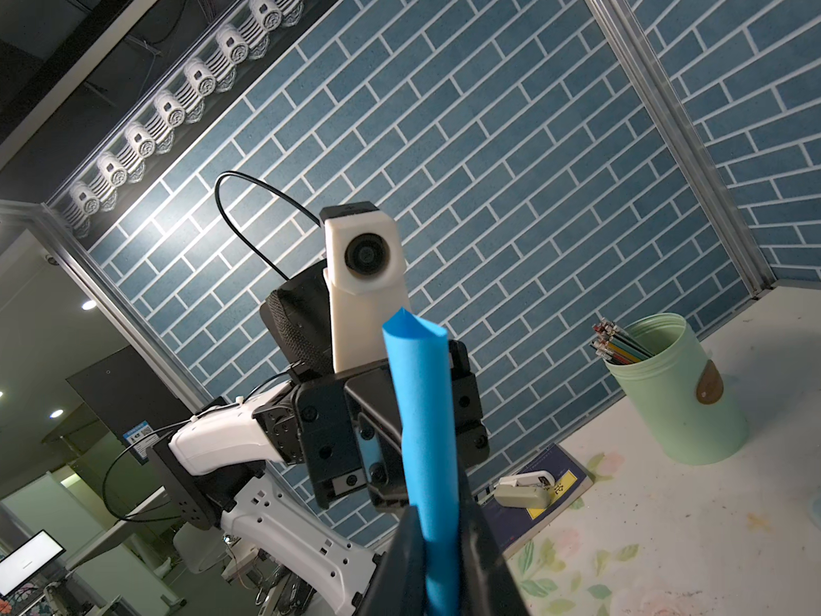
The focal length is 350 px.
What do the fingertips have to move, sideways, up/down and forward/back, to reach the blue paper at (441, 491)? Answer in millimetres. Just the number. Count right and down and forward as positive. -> [+1, -22, -10]
